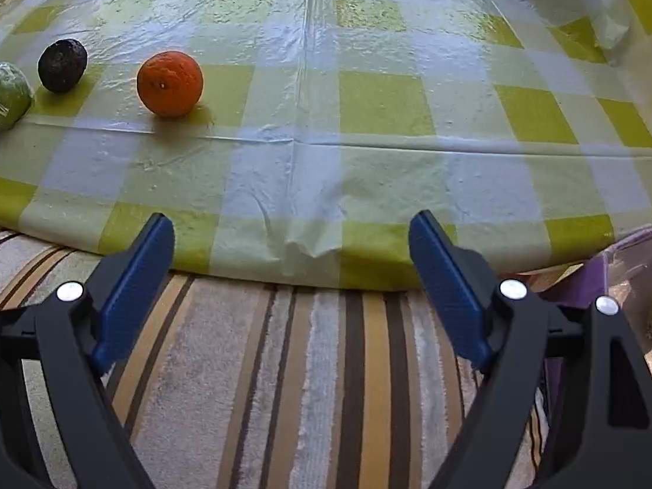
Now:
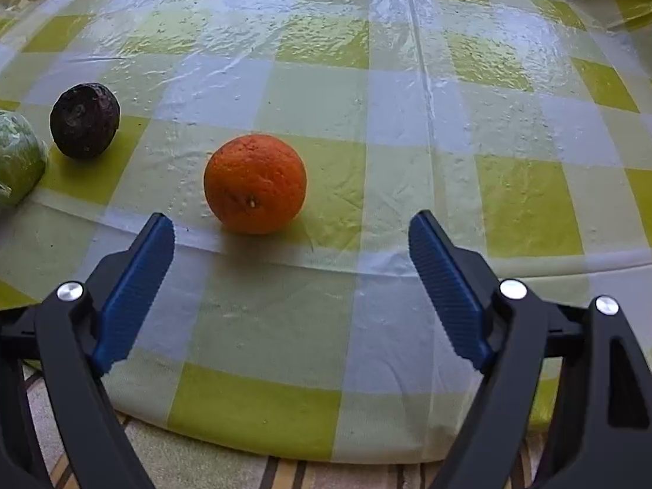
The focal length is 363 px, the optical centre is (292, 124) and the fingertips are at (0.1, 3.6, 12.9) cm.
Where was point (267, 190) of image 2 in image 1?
[172, 77]
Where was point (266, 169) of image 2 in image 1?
[172, 65]
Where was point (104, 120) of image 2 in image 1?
[76, 60]
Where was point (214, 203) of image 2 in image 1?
[142, 94]
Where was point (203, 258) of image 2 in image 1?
[135, 137]
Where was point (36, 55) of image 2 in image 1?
[23, 35]
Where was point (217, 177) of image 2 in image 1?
[143, 74]
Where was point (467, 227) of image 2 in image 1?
[324, 114]
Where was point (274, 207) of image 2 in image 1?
[177, 88]
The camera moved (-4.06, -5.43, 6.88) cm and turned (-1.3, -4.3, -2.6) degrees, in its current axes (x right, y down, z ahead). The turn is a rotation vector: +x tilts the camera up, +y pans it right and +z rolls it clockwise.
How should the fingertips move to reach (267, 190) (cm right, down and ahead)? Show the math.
In image 1: (172, 77)
Lens distortion: small
With the camera's turn undone = (172, 77) rotated by (1.3, 4.3, 2.6) degrees = (204, 65)
Disparity in y = 65 - 190 = -125 px
Pixels from centre = 65 - 124 = -59 px
Depth = (focal length * move down - pixels from centre * move ahead) / disparity = (363 * (-5.43) - (-59) * 6.88) / (-125) = (-1971.09 - (-405.92)) / (-125) = -1565.17 / (-125) = 12.5 cm
Right of the camera = (x - centre x) * depth / focal length = (267 - 292) * 12.5 / 363 = -0.9 cm
Down from the camera = (y - centre y) * depth / focal length = (190 - 124) * 12.5 / 363 = 2.3 cm
Offset = (right, down, depth) - fingertips = (-0.9, 2.3, 12.5) - (0.1, 3.6, 12.9) = (-1.0, -1.3, -0.4) cm
Between the fingers? maybe
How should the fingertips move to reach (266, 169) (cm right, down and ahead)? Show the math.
In image 1: (172, 65)
Lens distortion: small
With the camera's turn undone = (172, 65) rotated by (1.3, 4.3, 2.6) degrees = (204, 53)
Disparity in y = 53 - 169 = -116 px
Pixels from centre = 53 - 124 = -71 px
Depth = (focal length * move down - pixels from centre * move ahead) / disparity = (363 * (-5.43) - (-71) * 6.88) / (-116) = (-1971.09 - (-488.48)) / (-116) = -1482.61 / (-116) = 12.8 cm
Right of the camera = (x - centre x) * depth / focal length = (266 - 292) * 12.8 / 363 = -0.9 cm
Down from the camera = (y - centre y) * depth / focal length = (169 - 124) * 12.8 / 363 = 1.6 cm
Offset = (right, down, depth) - fingertips = (-0.9, 1.6, 12.8) - (0.1, 3.6, 12.9) = (-1.0, -2.0, -0.1) cm
Between the fingers? no
